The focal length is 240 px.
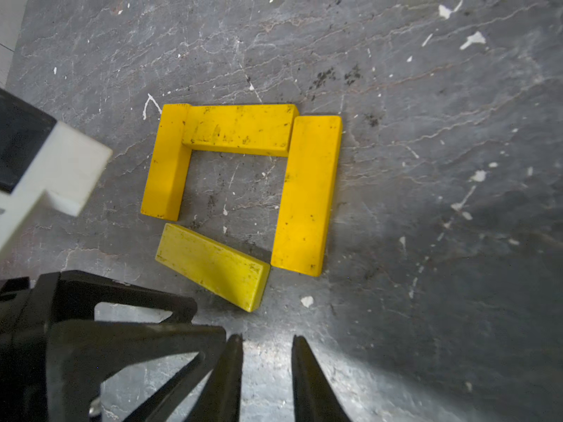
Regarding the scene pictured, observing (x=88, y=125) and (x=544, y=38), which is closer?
(x=544, y=38)

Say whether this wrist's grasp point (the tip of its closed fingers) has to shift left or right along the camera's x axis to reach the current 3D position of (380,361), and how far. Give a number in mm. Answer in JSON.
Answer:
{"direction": "right", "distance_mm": 57}

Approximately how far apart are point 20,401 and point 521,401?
19.8 cm

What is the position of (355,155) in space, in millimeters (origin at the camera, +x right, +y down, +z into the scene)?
(45, -32, 149)

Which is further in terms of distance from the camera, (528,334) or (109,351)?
(528,334)

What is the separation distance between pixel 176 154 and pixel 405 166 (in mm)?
159

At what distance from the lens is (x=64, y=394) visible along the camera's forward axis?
7.3 cm

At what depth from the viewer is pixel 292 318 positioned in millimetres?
149

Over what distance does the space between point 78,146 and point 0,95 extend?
0.024m

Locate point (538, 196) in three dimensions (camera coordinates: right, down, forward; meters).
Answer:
(0.121, -0.006, 0.118)

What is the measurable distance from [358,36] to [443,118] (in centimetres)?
7.5

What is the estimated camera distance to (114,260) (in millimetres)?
210

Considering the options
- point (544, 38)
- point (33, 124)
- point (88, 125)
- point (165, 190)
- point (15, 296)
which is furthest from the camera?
point (88, 125)

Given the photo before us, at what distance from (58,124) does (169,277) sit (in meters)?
0.130

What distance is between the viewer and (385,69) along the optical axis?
0.492ft

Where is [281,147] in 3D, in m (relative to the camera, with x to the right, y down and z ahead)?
(-0.001, -0.038, 0.151)

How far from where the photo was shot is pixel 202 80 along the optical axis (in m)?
0.202

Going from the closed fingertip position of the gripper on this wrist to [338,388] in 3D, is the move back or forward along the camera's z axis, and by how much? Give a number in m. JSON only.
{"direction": "back", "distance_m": 0.028}

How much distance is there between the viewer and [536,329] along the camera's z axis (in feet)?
0.368

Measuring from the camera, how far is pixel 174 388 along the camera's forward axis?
0.367 ft

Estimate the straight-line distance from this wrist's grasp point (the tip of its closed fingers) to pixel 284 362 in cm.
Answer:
6.4

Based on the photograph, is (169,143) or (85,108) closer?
(169,143)

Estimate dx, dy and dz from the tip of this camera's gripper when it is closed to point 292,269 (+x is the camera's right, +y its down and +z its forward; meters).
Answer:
(0.010, -0.019, 0.043)

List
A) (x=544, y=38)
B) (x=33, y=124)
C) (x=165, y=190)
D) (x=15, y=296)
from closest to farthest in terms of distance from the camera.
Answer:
(x=33, y=124) < (x=15, y=296) < (x=544, y=38) < (x=165, y=190)

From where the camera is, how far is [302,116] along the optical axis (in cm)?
14.9

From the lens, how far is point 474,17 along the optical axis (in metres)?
0.137
